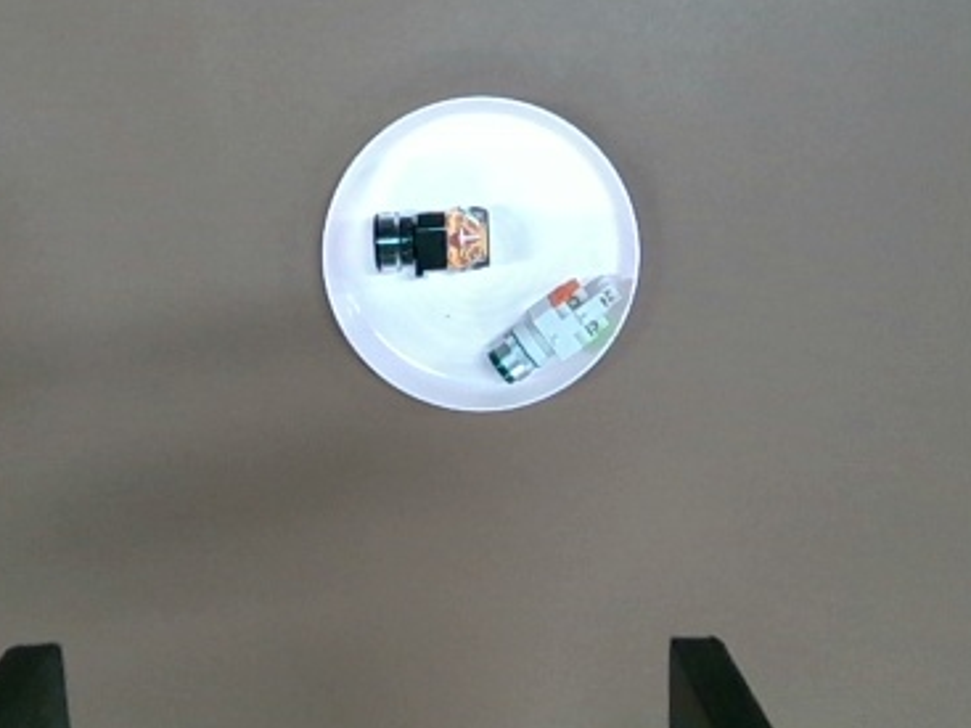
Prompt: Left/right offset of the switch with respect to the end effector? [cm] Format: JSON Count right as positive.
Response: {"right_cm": 1.5}

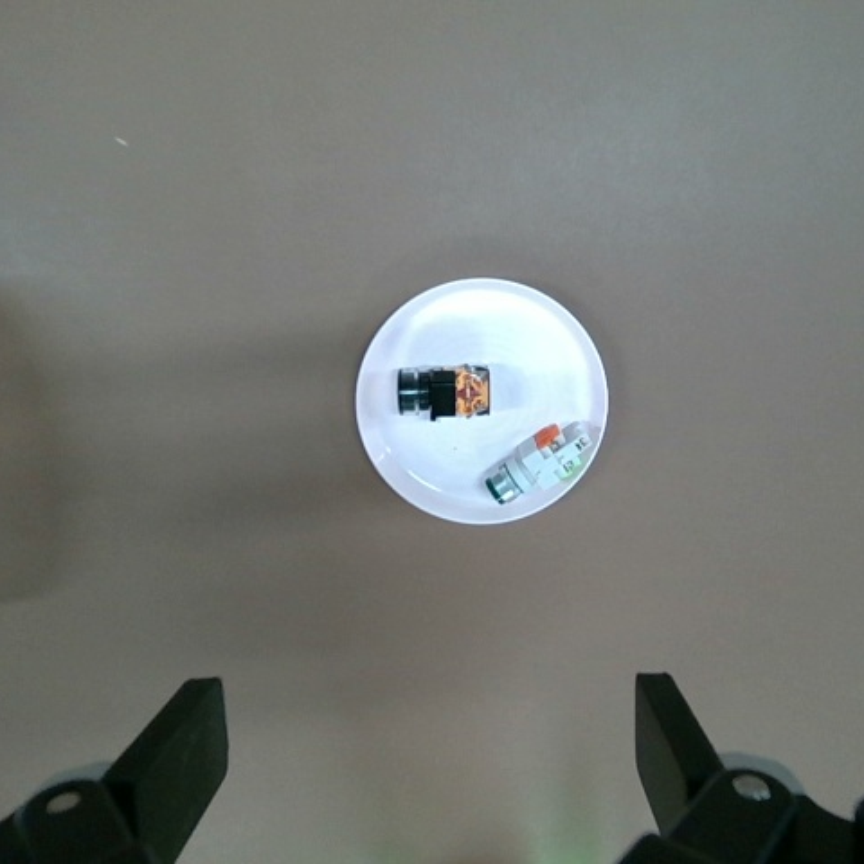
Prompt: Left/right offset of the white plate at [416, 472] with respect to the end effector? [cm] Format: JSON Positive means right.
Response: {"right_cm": -3.1}

